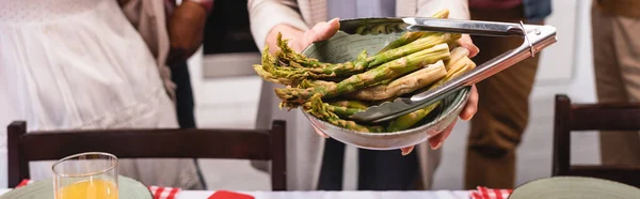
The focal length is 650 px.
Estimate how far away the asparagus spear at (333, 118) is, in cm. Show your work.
Edge pixels: (312, 95), (381, 132)
Actual size ≈ 9.8 cm
Size in pixels = √((381 - 312)² + (132 - 95)²) = 78 px
Depth = focal length × actual size / size in pixels = 650 × 9.8 / 78 = 81.7 cm
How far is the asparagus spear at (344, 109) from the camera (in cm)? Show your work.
Edge pixels: (327, 103), (362, 110)
Actual size ≈ 4.7 cm
Size in pixels = √((362 - 327)² + (110 - 103)²) = 36 px
Depth = focal length × actual size / size in pixels = 650 × 4.7 / 36 = 84.9 cm
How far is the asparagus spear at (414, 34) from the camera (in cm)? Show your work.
Edge pixels: (381, 52), (447, 9)
Actual size ≈ 11.5 cm
Size in pixels = √((447 - 381)² + (52 - 9)²) = 79 px
Depth = focal length × actual size / size in pixels = 650 × 11.5 / 79 = 94.6 cm
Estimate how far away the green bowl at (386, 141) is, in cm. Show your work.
Edge pixels: (303, 112), (460, 111)
Actual size ≈ 20.4 cm
Size in pixels = √((460 - 303)² + (112 - 111)²) = 157 px
Depth = focal length × actual size / size in pixels = 650 × 20.4 / 157 = 84.5 cm
